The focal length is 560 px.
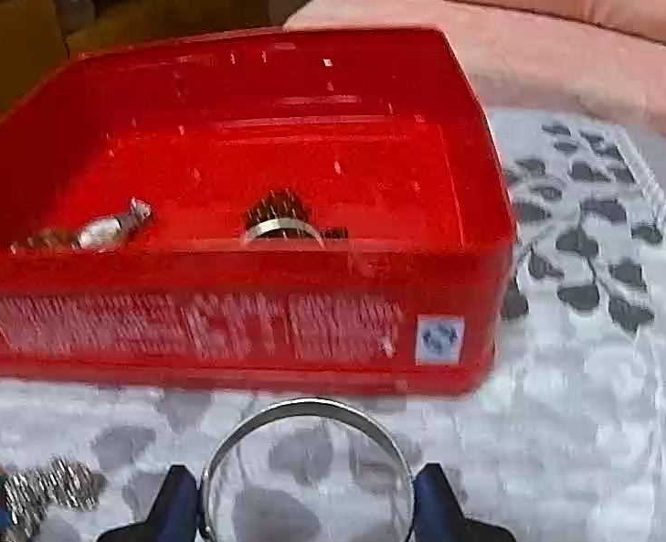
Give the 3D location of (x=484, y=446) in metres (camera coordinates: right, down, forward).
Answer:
(0.053, 0.059, 0.181)

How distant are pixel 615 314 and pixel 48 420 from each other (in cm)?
24.1

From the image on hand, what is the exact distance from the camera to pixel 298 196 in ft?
0.907

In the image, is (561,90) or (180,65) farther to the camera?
(561,90)

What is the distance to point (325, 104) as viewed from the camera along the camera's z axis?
1.187 ft

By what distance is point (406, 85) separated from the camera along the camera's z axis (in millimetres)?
348

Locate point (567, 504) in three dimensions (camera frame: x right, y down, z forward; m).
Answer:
(0.078, 0.074, 0.161)

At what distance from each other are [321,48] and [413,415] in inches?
9.57

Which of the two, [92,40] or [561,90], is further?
[92,40]

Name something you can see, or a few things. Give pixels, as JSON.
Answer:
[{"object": "thin silver bangle", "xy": [306, 501]}]

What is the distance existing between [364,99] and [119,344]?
23.9cm

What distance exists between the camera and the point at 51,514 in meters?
0.164

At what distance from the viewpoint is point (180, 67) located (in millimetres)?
348

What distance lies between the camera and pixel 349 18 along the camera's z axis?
0.761 m

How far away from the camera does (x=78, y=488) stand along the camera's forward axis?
0.170m

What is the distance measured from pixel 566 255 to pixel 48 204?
29.3 centimetres

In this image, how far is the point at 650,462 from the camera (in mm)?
169

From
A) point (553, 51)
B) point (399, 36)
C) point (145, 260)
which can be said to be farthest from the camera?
point (553, 51)
